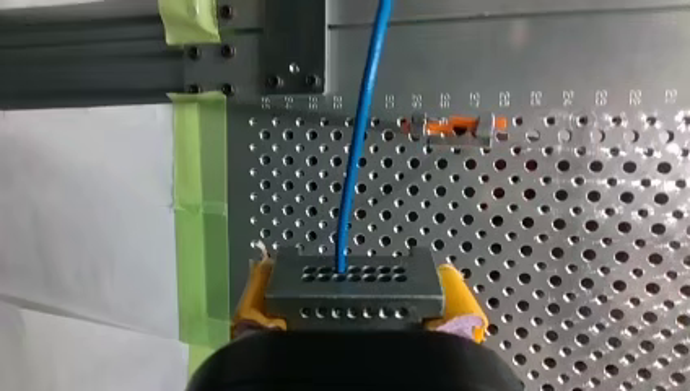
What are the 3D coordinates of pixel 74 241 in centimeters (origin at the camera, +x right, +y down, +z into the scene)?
(-25.6, 3.1, 46.2)

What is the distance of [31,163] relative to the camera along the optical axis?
0.464 metres

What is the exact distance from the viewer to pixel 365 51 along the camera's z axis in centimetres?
36.0

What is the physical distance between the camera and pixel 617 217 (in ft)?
1.071

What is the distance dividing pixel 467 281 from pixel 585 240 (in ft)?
0.274

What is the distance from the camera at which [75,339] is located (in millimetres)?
475

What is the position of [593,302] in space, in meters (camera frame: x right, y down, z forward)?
(0.169, 0.064, 0.337)

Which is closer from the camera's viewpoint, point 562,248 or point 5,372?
point 562,248

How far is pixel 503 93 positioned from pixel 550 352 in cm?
18.5

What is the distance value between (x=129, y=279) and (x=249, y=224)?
13.5 centimetres

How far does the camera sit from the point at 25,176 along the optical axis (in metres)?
0.469

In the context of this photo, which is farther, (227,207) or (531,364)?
(227,207)

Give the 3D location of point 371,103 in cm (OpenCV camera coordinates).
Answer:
(1.8, -7.8, 36.3)

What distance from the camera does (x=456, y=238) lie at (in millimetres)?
358

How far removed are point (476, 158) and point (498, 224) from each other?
0.050 m

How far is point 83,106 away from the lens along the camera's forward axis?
44.6 cm

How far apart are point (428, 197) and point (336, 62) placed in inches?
4.83

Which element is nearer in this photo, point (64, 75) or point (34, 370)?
point (64, 75)

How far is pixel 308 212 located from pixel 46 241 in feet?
0.896

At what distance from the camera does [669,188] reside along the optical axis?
31.6 centimetres

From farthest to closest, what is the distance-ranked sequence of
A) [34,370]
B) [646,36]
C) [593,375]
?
[34,370], [593,375], [646,36]

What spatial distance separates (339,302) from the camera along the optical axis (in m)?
0.110

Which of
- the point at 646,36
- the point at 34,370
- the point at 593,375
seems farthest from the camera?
the point at 34,370
